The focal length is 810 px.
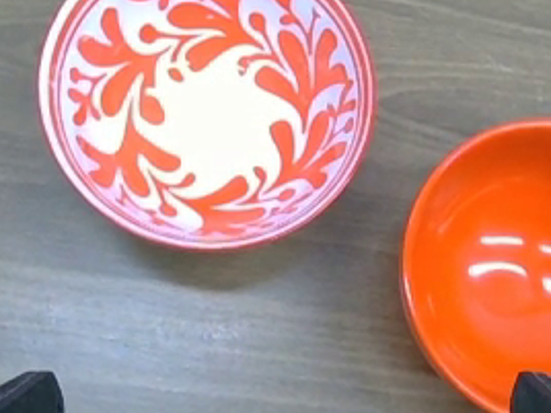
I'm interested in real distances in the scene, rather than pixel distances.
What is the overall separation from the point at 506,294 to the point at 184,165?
0.135m

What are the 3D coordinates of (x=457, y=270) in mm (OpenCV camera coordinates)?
(70, 25, 305)

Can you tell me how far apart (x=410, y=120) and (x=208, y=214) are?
0.331 ft

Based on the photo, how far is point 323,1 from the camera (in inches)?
11.72

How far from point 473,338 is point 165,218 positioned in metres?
0.124

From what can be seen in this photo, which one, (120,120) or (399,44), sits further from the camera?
(399,44)

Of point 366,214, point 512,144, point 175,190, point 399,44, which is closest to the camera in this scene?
point 512,144

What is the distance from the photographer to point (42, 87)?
0.277 m

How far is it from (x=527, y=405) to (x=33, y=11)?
281 millimetres

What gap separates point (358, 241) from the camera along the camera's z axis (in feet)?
1.091

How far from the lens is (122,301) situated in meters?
0.319

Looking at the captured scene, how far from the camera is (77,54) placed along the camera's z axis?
0.295 m

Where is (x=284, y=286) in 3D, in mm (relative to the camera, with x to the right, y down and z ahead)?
(4, 33, 325)

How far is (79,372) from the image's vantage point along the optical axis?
31.0 centimetres

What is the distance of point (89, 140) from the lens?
0.298 metres

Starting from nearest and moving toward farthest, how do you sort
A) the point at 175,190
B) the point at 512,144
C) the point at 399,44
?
the point at 512,144 → the point at 175,190 → the point at 399,44

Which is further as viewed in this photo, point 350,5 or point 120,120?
point 350,5

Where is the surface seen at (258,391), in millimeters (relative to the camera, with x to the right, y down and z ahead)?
(-7, 73, 313)

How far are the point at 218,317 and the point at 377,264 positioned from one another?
0.069 m

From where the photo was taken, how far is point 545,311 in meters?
0.304

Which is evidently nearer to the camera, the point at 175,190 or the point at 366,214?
the point at 175,190

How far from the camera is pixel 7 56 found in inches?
13.45

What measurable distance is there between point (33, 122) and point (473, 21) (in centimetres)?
19.4
